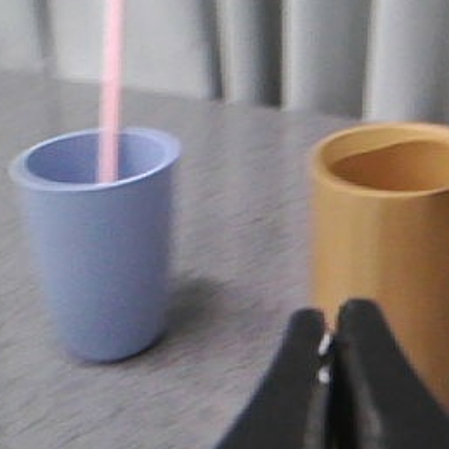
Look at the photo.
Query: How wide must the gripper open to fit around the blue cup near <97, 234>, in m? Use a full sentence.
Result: The physical width of the blue cup near <97, 234> comes out to 0.065 meters.
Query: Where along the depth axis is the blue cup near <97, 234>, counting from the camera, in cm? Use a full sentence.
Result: In this image, the depth of the blue cup near <97, 234> is roughly 40.4 centimeters.
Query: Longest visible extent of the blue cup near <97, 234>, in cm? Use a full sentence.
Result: A ruler laid along the blue cup near <97, 234> would read about 12.1 centimeters.
